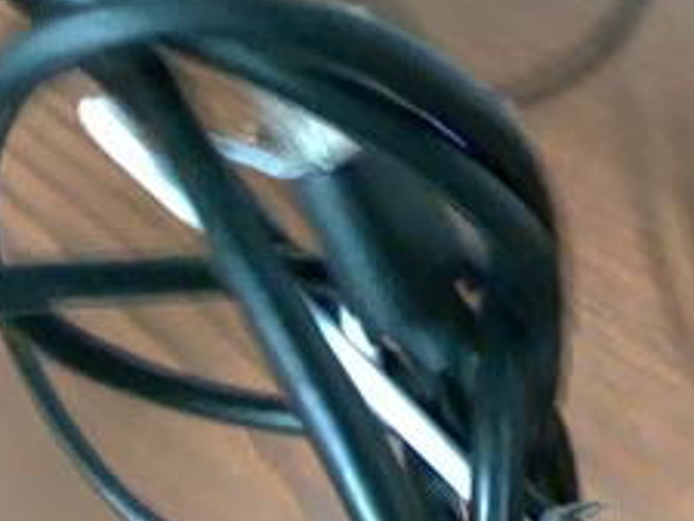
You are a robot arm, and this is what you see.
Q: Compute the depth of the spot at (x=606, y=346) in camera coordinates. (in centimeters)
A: In camera coordinates, the spot at (x=606, y=346) has a depth of 27.1 centimeters.
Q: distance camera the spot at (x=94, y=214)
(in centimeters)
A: From the lens, the spot at (x=94, y=214) is about 34.9 centimeters away.
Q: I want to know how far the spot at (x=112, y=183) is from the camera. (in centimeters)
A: From the lens, the spot at (x=112, y=183) is about 35.2 centimeters away.
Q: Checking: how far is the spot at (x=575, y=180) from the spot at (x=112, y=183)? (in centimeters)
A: The direct distance between the spot at (x=575, y=180) and the spot at (x=112, y=183) works out to 15.8 centimeters.
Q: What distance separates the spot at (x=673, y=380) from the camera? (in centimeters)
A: The camera is separated from the spot at (x=673, y=380) by 26.1 centimeters.
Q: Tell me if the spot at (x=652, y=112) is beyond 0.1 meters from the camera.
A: Yes
